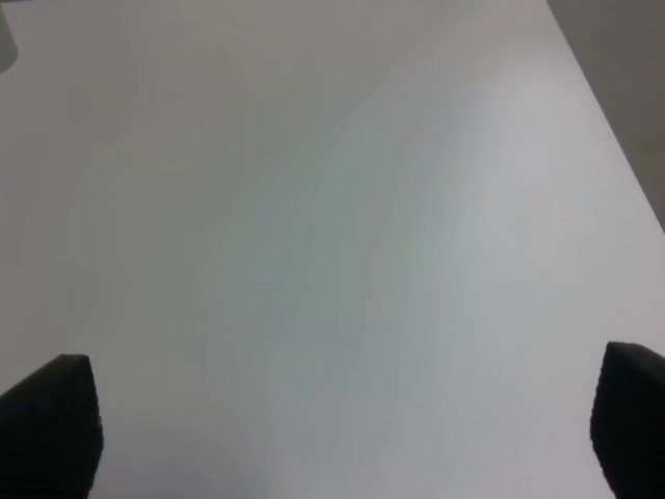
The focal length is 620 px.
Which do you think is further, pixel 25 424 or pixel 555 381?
pixel 555 381

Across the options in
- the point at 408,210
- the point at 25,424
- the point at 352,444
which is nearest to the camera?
the point at 25,424

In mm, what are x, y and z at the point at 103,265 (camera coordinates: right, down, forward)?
(-139, 7, 385)

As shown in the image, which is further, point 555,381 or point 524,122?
point 524,122

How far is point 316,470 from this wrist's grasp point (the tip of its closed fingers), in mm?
203

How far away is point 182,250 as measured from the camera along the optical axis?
39.3cm

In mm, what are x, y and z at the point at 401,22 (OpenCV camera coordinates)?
(62, -202, 551)

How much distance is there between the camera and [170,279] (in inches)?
14.93

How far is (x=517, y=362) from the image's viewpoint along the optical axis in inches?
13.58

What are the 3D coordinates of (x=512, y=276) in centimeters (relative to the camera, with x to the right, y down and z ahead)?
(11.1, 1.4, 38.2)

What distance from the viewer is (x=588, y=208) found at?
0.416 meters

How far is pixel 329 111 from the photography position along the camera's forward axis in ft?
1.564

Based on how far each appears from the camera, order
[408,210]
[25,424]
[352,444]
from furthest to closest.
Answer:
1. [408,210]
2. [352,444]
3. [25,424]

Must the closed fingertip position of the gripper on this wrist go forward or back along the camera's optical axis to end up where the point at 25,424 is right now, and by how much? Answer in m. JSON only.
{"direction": "back", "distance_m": 0.028}

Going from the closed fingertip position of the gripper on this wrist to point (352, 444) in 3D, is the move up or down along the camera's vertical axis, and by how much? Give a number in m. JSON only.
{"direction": "down", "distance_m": 0.065}

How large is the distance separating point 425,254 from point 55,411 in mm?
311

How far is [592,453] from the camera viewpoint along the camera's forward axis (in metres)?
0.314

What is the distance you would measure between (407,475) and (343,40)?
369mm

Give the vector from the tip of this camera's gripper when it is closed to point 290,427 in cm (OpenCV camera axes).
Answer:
(-2.5, 5.8, 20.2)

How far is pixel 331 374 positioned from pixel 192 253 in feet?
0.397

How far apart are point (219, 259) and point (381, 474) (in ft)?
0.533

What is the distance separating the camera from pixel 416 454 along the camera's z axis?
31.2 cm

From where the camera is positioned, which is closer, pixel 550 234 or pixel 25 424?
pixel 25 424

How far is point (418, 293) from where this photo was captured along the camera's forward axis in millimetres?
374

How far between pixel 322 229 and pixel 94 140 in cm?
18.3

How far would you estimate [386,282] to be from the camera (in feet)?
1.242

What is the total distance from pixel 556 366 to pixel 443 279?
80 millimetres
